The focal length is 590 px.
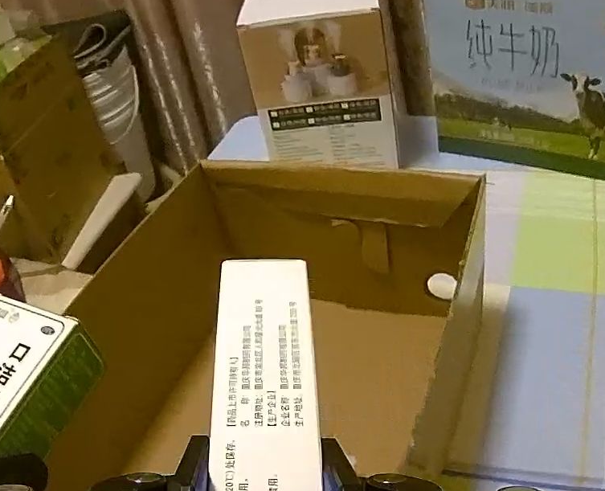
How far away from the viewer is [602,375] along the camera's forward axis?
15.12 inches

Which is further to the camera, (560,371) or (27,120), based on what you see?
(27,120)

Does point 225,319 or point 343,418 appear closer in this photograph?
point 225,319

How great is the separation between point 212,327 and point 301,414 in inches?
14.35

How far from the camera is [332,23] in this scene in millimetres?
524

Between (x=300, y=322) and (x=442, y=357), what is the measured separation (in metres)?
0.135

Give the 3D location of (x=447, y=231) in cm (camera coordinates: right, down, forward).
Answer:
(9.7, -1.0, 39.8)

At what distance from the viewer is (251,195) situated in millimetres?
450

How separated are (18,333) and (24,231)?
1.029 m

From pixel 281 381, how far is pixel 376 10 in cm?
45.7

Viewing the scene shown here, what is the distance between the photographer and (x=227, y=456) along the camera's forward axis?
0.119 metres

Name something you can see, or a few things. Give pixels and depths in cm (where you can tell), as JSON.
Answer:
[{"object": "cardboard box", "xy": [457, 315]}, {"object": "white medicine box", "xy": [264, 395], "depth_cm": 13.1}]

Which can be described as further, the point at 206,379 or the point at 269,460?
the point at 206,379

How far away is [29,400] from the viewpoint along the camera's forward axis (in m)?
0.188

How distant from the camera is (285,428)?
0.410 ft

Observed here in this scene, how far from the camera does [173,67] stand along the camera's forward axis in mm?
1607

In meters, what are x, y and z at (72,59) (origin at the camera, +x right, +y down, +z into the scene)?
(-0.538, -0.455, 1.316)

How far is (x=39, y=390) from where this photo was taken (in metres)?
0.192
